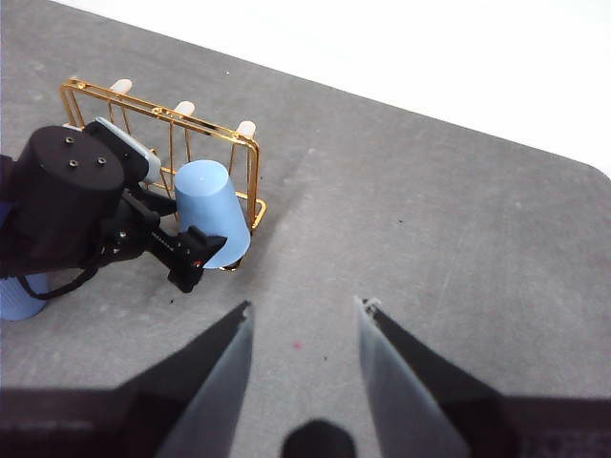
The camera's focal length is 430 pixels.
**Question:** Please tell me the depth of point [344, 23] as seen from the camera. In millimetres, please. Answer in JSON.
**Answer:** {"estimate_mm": 737}

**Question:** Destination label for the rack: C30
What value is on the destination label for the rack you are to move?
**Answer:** The destination label for the rack says C30.

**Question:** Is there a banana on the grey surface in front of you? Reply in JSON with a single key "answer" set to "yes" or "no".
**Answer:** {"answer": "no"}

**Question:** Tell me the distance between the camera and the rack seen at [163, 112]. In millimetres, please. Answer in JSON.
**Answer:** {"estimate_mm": 461}

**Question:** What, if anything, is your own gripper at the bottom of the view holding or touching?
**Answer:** Your gripper isn't holding or touching anything; its fingers are open and empty.

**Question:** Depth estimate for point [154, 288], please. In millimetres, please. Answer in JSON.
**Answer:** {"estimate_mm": 516}

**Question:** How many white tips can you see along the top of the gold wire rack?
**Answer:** There are three white tips along the top of the rack.

